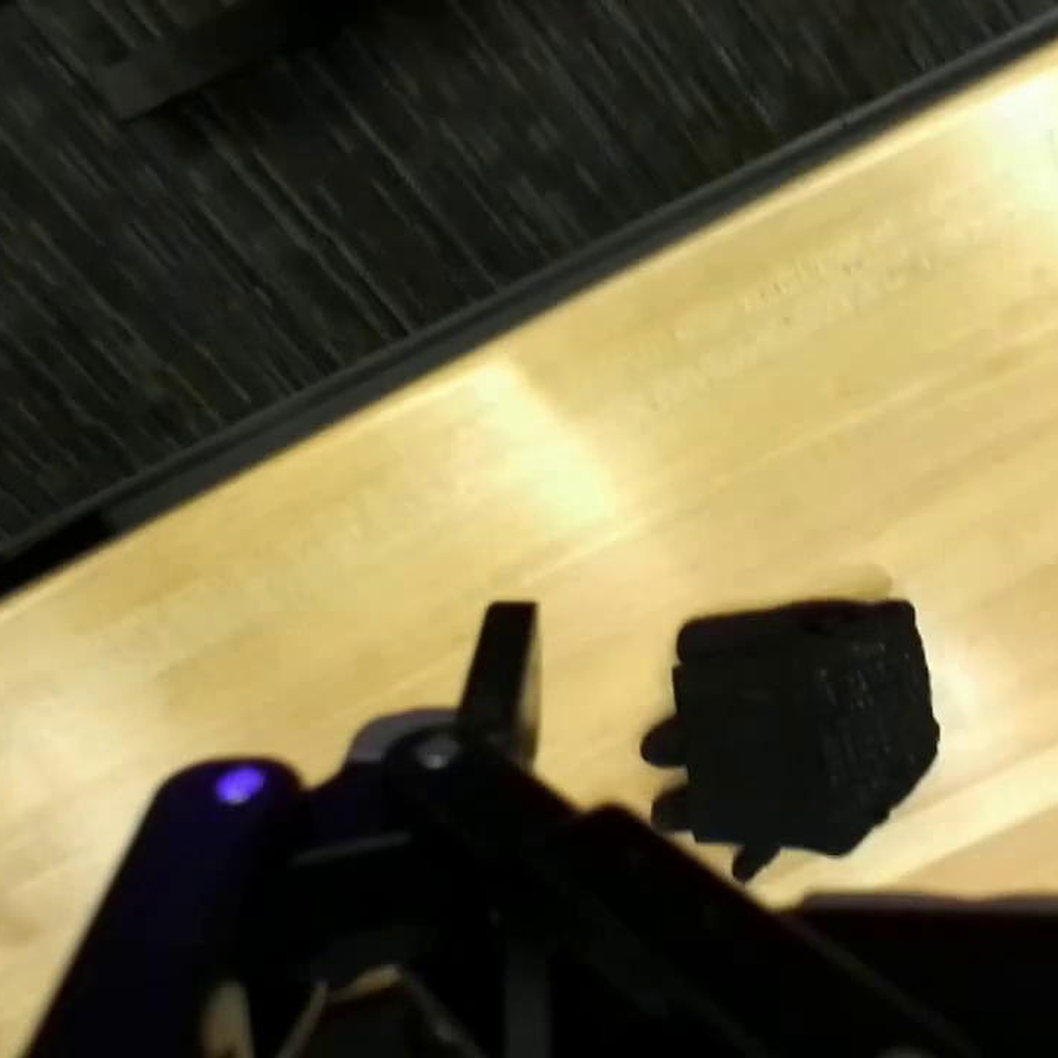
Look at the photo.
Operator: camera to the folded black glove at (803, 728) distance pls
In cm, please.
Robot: 41.7 centimetres
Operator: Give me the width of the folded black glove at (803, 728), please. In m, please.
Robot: 0.117 metres
